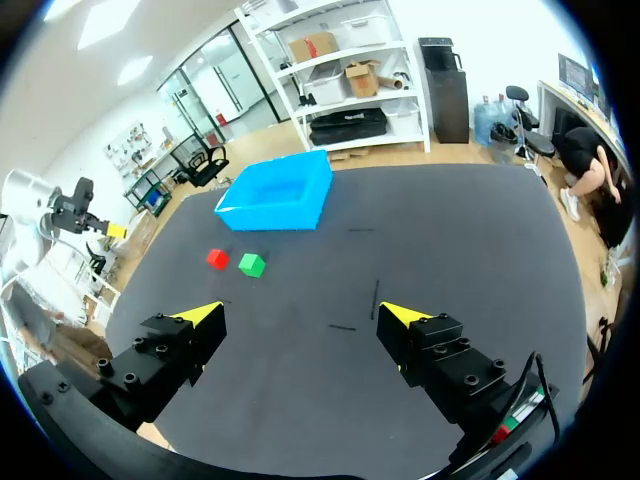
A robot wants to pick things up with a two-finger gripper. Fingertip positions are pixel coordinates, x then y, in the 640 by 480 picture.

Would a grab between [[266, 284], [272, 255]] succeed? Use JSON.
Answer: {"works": false, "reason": "misses"}

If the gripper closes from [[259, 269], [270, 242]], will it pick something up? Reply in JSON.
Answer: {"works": false, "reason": "finger_hits_object"}

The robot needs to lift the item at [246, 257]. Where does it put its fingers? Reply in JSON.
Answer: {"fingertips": [[246, 284], [262, 253]]}

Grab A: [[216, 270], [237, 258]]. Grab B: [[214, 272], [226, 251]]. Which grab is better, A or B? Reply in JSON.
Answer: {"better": "B", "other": "slips"}

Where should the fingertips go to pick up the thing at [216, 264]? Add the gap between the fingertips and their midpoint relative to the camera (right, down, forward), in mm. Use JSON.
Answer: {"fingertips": [[211, 265], [230, 255]], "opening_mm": 54, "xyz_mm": [-186, 59, 420]}

